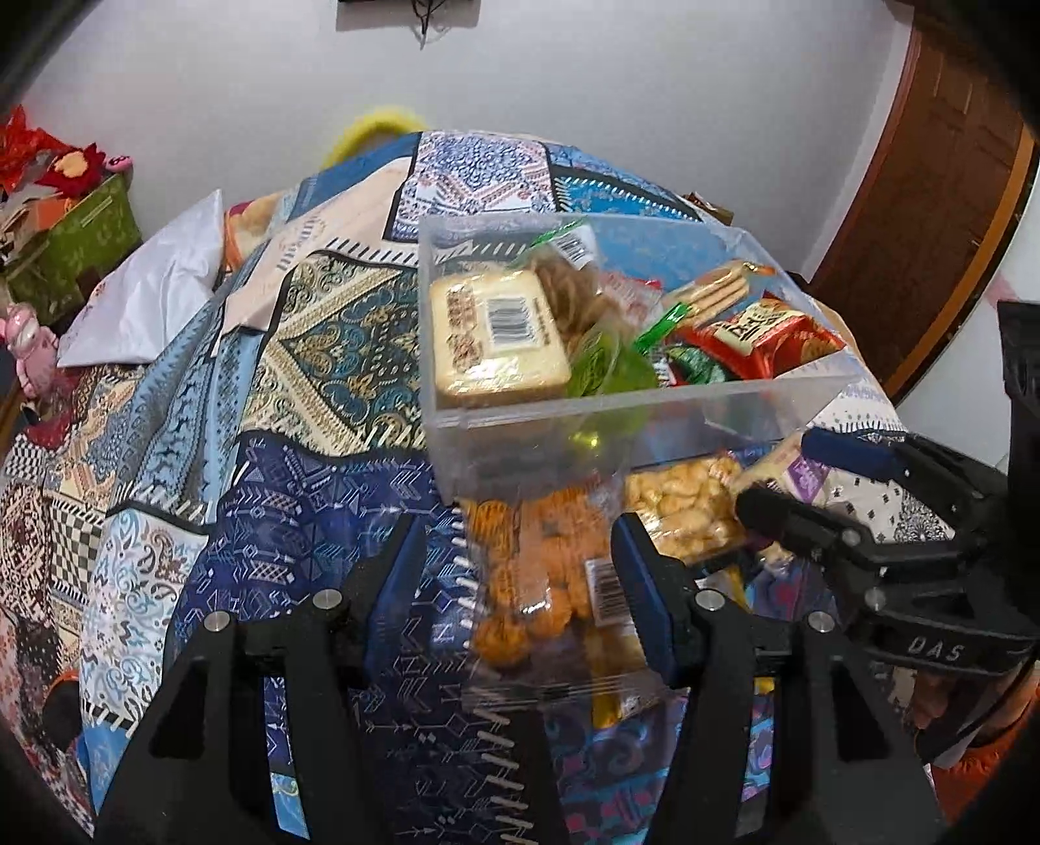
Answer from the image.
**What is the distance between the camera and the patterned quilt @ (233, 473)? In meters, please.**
About 0.170m from the camera.

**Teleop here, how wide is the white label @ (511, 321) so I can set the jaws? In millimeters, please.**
Somewhere near 19mm.

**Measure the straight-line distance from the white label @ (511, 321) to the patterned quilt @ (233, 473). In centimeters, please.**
Roughly 16.4cm.

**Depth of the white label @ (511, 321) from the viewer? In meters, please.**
The white label @ (511, 321) sits about 0.161m away.

